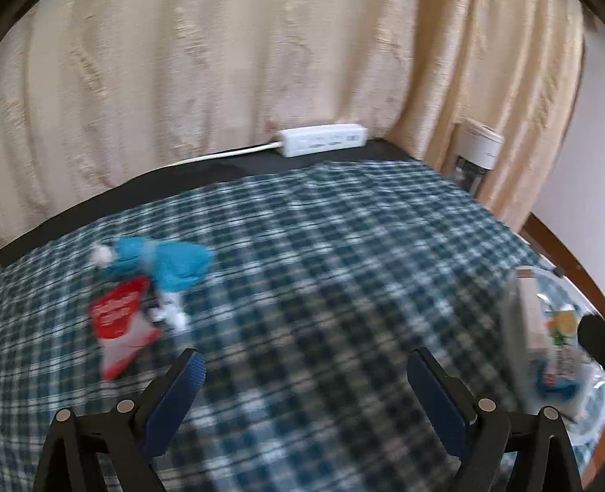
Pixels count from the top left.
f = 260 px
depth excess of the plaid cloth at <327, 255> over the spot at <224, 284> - 3.6 cm
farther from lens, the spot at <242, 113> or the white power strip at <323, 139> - the white power strip at <323, 139>
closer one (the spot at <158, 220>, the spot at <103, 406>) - the spot at <103, 406>
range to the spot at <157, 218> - 29.8 cm
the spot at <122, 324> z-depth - 16.3 cm
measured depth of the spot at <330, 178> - 38.6 cm
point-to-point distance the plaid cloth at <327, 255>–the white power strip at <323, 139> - 28.4 cm
